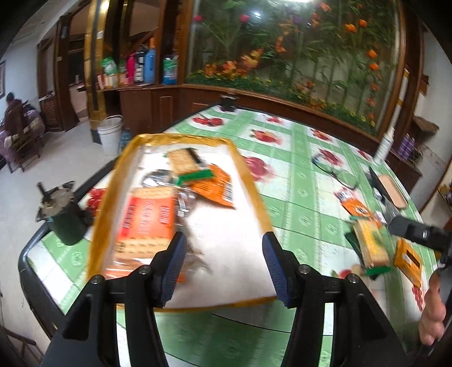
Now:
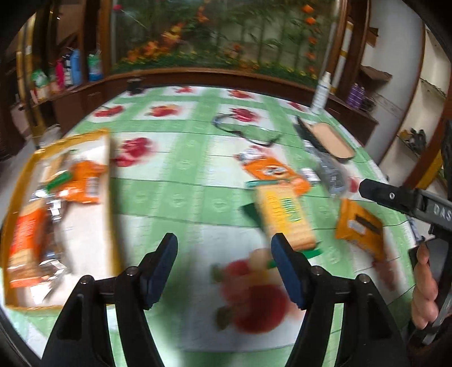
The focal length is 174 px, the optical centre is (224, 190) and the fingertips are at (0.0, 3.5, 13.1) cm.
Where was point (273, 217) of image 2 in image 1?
[368, 242]
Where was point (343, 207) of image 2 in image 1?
[399, 244]
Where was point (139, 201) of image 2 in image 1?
[272, 215]
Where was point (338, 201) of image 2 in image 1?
[395, 240]
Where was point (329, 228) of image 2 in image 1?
[391, 258]
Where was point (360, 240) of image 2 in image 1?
[408, 269]
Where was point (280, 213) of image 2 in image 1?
[372, 240]
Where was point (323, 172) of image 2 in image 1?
[388, 216]
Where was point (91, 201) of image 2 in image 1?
[229, 205]
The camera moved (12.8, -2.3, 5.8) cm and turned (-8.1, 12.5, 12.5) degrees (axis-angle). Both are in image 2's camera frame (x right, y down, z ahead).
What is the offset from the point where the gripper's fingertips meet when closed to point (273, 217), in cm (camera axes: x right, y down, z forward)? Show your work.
In image 1: (368, 242)
Lens distortion: too large to triangulate
Estimated depth ≈ 17.4 cm
Right of the camera ≈ 5.1 cm
Down from the camera ≈ 2.9 cm
From the fingertips = (right, down, depth) - fingertips = (5.1, 2.9, 17.4) - (0.0, 3.5, 13.1) = (5.1, -0.6, 4.3) cm
Between the fingers? no
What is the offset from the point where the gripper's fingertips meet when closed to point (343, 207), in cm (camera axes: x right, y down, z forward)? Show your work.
In image 1: (399, 244)
Lens distortion: too large to triangulate
Estimated depth ≈ 21.8 cm
Right of the camera ≈ 18.2 cm
Down from the camera ≈ 2.7 cm
From the fingertips = (right, down, depth) - fingertips = (18.2, 2.7, 21.8) - (0.0, 3.5, 13.1) = (18.2, -0.8, 8.7) cm
Between the fingers? no
